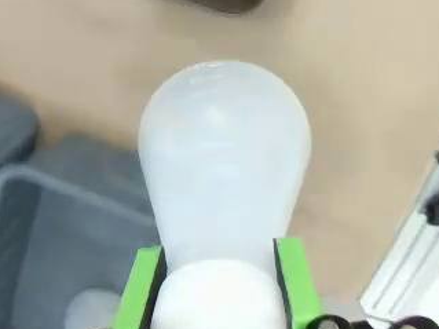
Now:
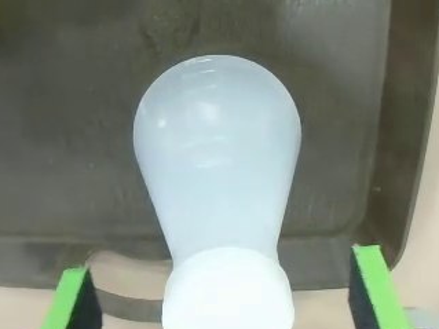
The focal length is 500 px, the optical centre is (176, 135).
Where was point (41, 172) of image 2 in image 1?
out of view
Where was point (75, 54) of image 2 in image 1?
out of view
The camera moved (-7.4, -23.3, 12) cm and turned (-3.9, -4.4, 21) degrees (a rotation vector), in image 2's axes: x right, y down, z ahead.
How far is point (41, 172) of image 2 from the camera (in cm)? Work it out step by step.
Same point in image 1: out of view, so can't triangulate
Depth by eye ≈ 28.0 cm
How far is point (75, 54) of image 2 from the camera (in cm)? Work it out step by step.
Same point in image 1: out of view, so can't triangulate
Depth by eye ≈ 25.0 cm
